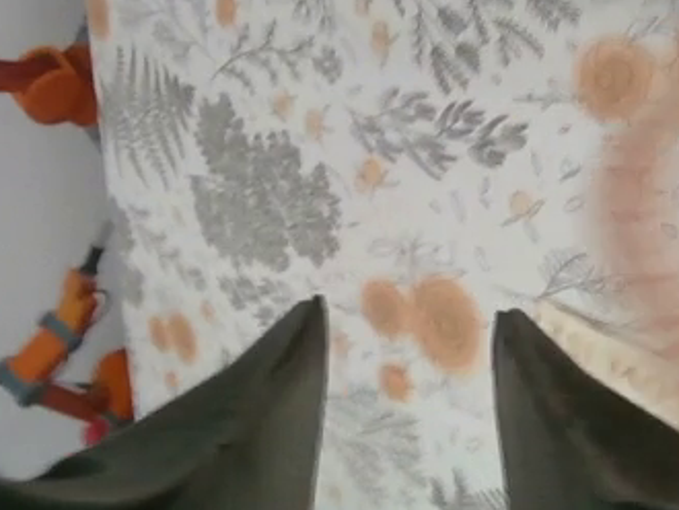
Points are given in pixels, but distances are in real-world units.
* **spatial distance the point at (225, 443) to the point at (620, 40):** 8.8 in
* **which nearer the point at (225, 443) or the point at (377, 432):** the point at (225, 443)
* **lens-to-point at (593, 371) distance:** 11.9 in
* **larger camera distance the point at (13, 9) or the point at (112, 471):** the point at (13, 9)
* **the point at (620, 40) camera range:** 10.2 in
